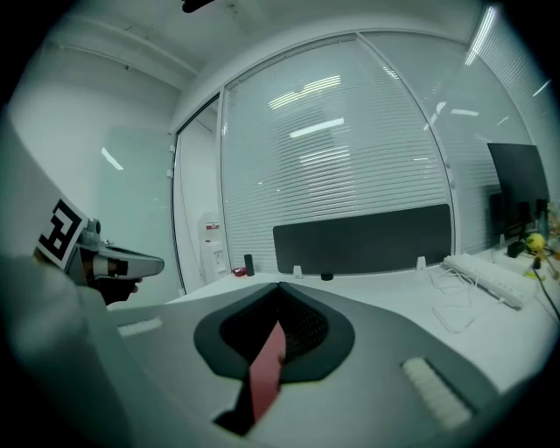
distance from the surface at (282, 290) to the surface at (198, 184)? Answer in m. Round it. Number only.
2.19
Need depth of the surface at (345, 189) from the camera. Answer in m. Round it. Number only.
0.52
If I'm looking through this camera, how far away is the surface at (198, 184)? Answer in m. Round it. Number only.
1.78
Guess how far the surface at (393, 182) is from the lens. Answer in m. Round it. Number only.
0.43
